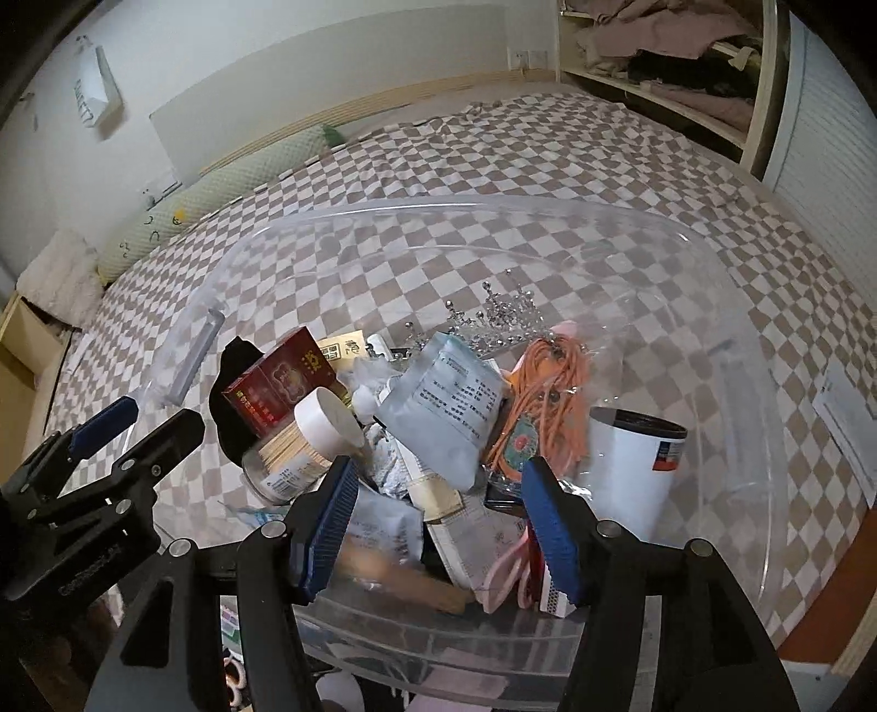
**Determine the physical width of the grey-blue pouch seen at (450, 405). (Unit: centimeters) Digits only.**
6.4

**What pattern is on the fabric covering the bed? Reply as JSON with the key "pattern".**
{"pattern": "checkered"}

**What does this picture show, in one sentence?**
A black robotic gripper is poised over a transparent bin of assorted household items in a bedroom.

**The object seen at (630, 460) and the red box seen at (279, 389): which one is nearer to the camera?**
object seen at (630, 460)

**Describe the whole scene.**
A clear plastic bin holding a jumble of small items, including a jar of toothpicks, a red box and bundled orange cords, sits in front of a black gripper with blue pads. Behind it is a bed with a brown-and-white cover, with pillows along the wall. Folded fabric fills wooden shelves at the upper right.

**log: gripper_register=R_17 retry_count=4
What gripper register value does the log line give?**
R_17

